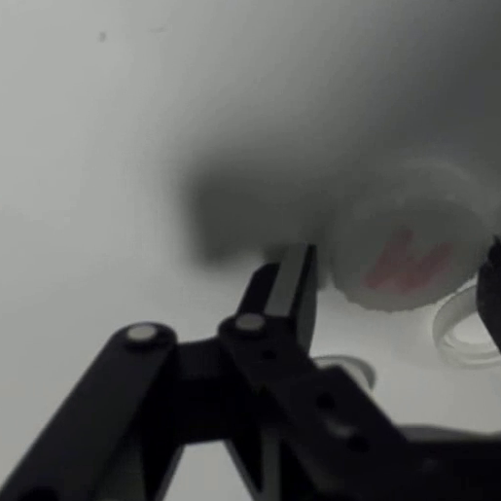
The white cap located at (410, 234) less wide than 3.2 in? Answer: Yep
